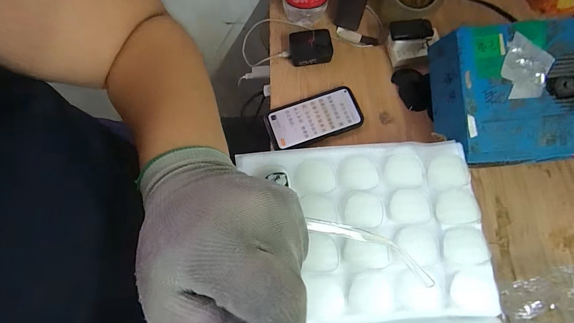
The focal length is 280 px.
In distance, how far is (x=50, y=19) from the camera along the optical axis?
0.190 meters

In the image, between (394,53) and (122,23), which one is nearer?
(122,23)

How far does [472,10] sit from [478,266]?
516 millimetres

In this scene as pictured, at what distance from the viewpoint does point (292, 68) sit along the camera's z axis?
53.6 cm

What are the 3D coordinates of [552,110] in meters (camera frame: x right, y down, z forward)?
(0.369, -0.071, 0.390)

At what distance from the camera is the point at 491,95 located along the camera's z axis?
394 millimetres

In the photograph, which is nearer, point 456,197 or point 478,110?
point 456,197

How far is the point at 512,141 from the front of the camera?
0.389 meters

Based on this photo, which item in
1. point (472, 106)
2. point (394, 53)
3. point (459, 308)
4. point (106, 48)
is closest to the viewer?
point (106, 48)

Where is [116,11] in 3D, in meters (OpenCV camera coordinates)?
(-0.139, -0.121, 0.228)

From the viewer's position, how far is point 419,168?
366 mm

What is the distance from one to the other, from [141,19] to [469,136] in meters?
0.416

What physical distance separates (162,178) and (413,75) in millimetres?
503

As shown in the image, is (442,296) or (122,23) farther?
(442,296)

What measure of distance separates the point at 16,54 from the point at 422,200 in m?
0.408

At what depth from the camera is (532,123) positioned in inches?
15.35

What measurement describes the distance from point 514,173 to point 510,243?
11.7cm

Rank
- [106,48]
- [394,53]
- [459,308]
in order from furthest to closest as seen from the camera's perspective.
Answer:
[394,53], [459,308], [106,48]

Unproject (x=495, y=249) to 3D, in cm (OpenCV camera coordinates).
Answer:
(32.8, 13.8, 44.1)

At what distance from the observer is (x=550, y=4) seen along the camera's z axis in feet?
1.738

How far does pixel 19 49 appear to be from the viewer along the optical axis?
0.187 m

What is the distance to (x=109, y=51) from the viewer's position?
0.228 meters

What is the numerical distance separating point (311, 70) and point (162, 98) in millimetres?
376
